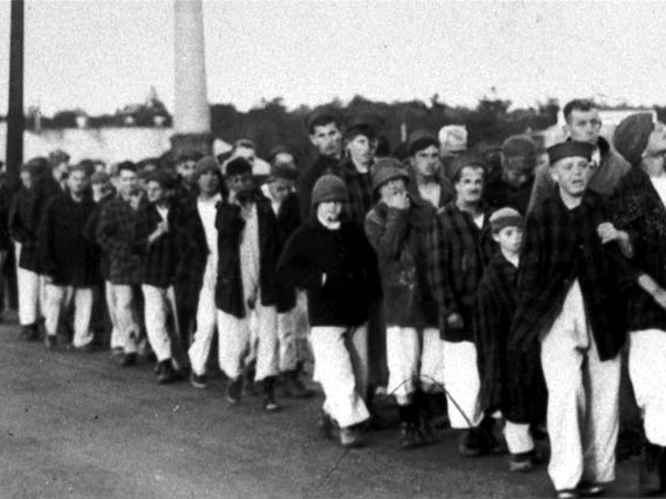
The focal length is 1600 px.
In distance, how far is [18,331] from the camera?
57.8ft

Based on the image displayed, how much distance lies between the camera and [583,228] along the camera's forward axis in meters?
8.27

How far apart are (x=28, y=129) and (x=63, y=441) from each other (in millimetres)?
31821

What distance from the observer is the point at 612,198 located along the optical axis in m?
8.37

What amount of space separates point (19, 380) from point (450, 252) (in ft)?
17.3

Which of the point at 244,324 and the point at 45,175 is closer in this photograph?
the point at 244,324

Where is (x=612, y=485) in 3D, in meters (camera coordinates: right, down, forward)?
(1.49, 1.26, 8.53)

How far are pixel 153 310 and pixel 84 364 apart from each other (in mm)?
1205

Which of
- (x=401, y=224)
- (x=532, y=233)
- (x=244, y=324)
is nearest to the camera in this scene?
(x=532, y=233)

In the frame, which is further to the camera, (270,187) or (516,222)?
(270,187)

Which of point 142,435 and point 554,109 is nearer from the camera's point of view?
point 142,435

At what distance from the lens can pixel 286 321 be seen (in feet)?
40.1

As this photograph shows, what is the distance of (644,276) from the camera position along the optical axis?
8163 mm

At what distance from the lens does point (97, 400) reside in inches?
483

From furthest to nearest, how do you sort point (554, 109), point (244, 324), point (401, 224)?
point (554, 109) → point (244, 324) → point (401, 224)

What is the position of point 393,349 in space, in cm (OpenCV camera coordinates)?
(39, 64, 1024)

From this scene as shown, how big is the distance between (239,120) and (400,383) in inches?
594

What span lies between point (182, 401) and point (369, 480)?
3445 mm

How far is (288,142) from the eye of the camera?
22.4 meters

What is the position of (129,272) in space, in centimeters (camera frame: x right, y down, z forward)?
(-182, 21, 1430)

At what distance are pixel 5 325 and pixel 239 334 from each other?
22.6 feet

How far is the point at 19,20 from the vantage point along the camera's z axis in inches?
791

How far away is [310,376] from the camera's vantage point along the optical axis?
13366 mm
